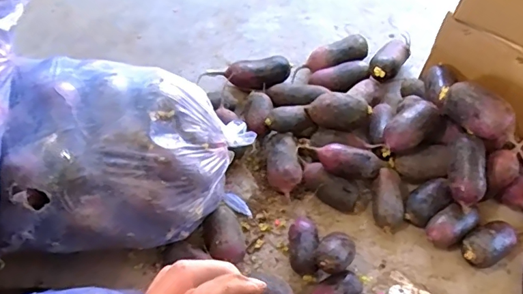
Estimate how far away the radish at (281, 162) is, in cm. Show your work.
Endpoints: (284, 133), (288, 200)
Physical span ~ 12.6 cm
Span in pixels = sqrt((288 - 284)**2 + (200 - 133)**2) = 67 px
Focal length ~ 470 px
Depth = focal length * physical span / span in pixels = 470 * 12.6 / 67 = 88.4 cm
